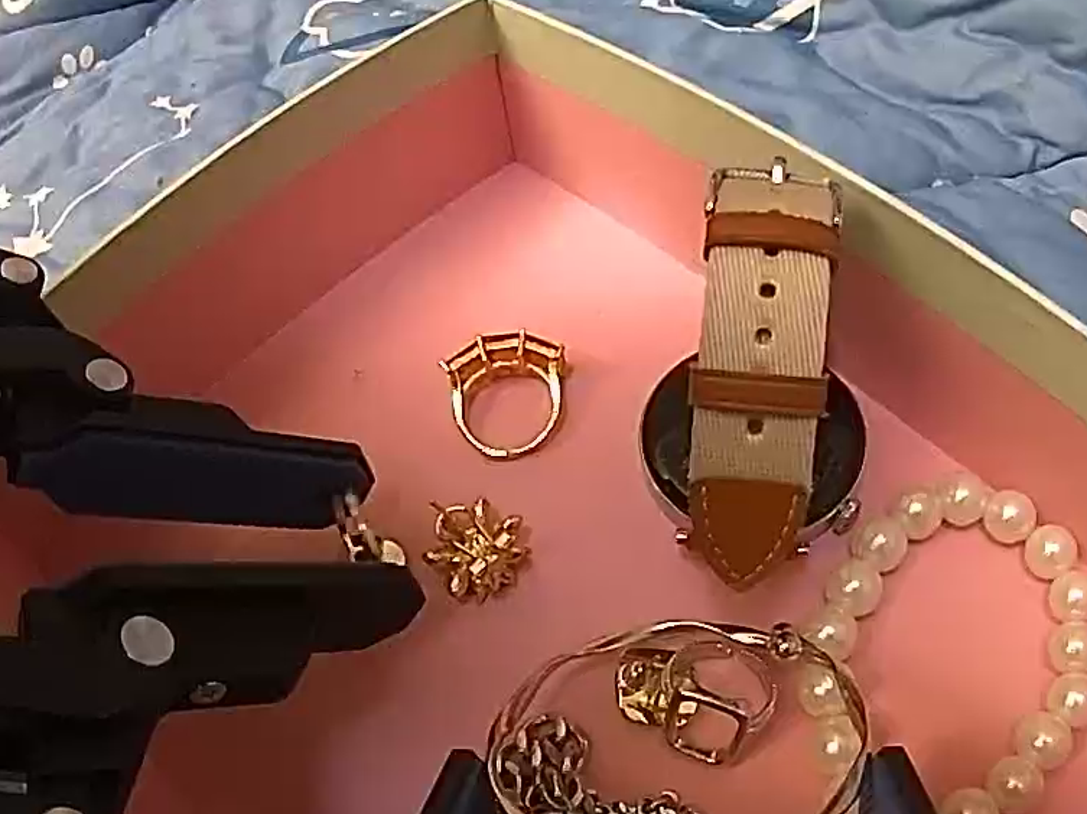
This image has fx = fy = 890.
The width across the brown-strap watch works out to 17 mm.
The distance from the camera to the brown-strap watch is 111 mm.
